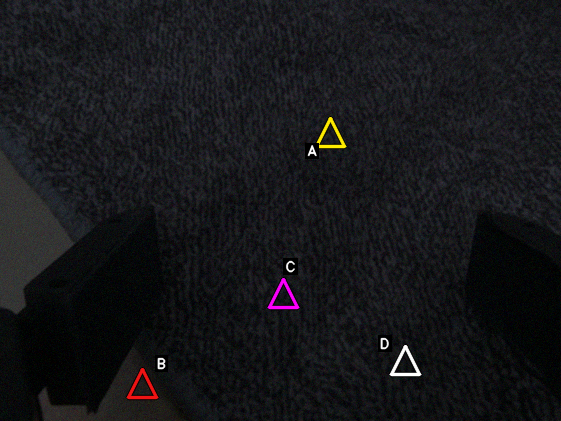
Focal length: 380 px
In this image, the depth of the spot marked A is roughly 4.3 in.
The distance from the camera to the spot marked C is 3.5 in.
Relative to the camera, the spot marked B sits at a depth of 3.5 in.
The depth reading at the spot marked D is 3.3 in.
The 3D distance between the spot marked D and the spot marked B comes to 2.4 in.
